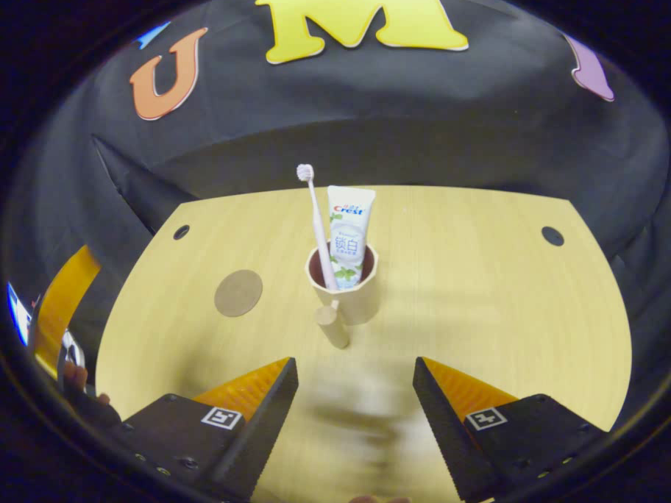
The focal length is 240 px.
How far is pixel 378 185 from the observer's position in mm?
513

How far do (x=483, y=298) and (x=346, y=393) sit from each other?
0.796 ft

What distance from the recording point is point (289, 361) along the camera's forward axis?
13.8 centimetres

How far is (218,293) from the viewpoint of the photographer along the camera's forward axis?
384mm

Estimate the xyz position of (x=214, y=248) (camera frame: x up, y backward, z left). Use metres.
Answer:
(0.009, -0.475, 0.269)

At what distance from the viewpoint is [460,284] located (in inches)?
12.57

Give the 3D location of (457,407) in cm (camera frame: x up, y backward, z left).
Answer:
(-7.8, -7.2, -5.2)

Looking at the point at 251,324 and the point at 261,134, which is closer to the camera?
the point at 251,324

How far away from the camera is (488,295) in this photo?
0.294 meters

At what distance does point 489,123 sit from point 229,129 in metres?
0.528

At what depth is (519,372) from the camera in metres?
0.197

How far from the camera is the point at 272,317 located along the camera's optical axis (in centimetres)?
33.4

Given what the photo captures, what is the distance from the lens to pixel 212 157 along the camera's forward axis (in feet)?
1.619

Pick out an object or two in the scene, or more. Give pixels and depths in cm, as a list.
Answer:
- desktop [471,285]: 31.4 cm

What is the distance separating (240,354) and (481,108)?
601 millimetres

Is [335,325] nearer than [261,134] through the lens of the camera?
Yes

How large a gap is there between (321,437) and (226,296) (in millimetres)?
294

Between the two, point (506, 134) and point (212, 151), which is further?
point (212, 151)
